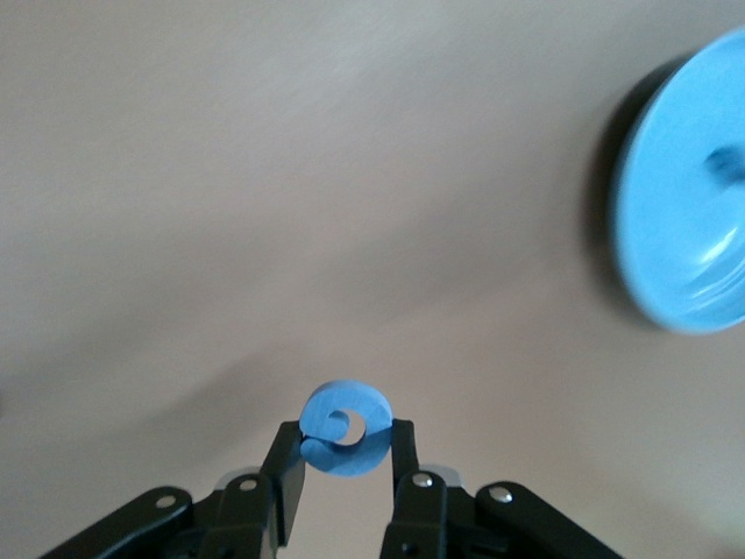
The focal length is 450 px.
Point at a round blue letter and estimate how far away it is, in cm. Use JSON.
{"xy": [343, 426], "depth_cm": 14.9}
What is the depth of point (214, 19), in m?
0.206
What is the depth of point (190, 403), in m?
0.244
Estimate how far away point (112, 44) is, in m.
0.197
